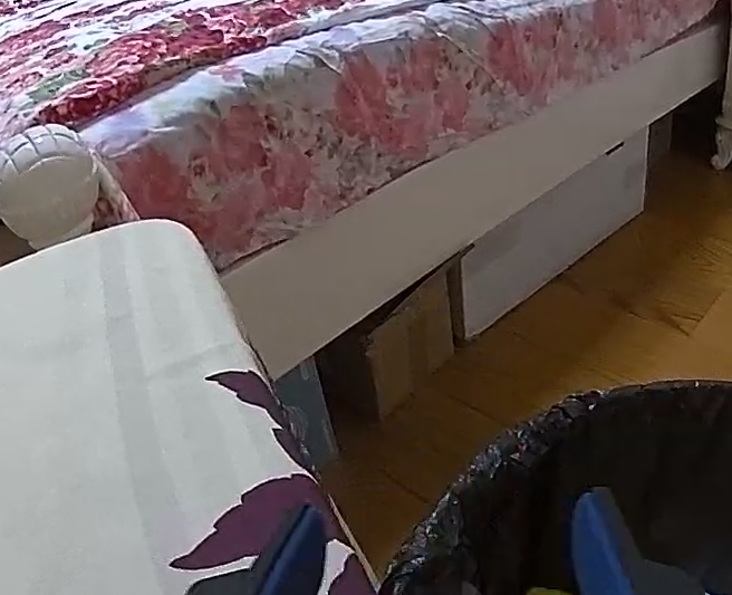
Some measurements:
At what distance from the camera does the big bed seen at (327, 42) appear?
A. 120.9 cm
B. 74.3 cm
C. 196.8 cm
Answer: B
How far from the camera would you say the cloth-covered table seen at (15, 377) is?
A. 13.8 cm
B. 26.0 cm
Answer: B
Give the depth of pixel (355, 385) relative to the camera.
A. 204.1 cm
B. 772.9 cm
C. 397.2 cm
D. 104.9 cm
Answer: D
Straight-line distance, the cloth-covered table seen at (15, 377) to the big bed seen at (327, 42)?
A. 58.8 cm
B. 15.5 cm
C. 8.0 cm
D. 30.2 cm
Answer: A
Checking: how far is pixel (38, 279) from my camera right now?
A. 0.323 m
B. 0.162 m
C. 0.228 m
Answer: A
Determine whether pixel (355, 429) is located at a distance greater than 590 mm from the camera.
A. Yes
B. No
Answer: A
